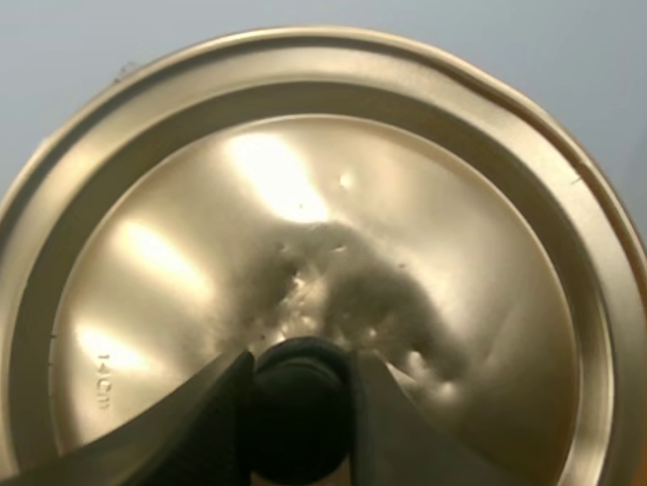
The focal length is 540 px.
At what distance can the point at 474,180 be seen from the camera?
0.14 meters

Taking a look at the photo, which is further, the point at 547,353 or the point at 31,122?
the point at 31,122

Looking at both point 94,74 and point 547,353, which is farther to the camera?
point 94,74

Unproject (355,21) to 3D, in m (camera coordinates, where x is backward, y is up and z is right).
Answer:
(-0.404, 0.168, 0.024)

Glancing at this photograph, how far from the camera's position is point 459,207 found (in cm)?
13.9

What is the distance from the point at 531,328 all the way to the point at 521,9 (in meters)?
0.36

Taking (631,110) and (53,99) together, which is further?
(631,110)

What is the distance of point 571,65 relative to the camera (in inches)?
16.75

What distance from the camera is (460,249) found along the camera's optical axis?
0.14 metres

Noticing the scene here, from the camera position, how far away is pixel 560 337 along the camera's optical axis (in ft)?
0.44

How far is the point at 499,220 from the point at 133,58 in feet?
1.14

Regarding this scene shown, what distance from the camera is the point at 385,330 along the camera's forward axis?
13.9cm

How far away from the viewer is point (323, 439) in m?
0.11

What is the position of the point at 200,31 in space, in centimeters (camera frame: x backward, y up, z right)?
(-40.0, 15.6, -9.0)

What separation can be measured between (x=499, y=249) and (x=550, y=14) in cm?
36.0

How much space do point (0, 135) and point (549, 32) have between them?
425 millimetres

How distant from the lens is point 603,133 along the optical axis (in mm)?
441
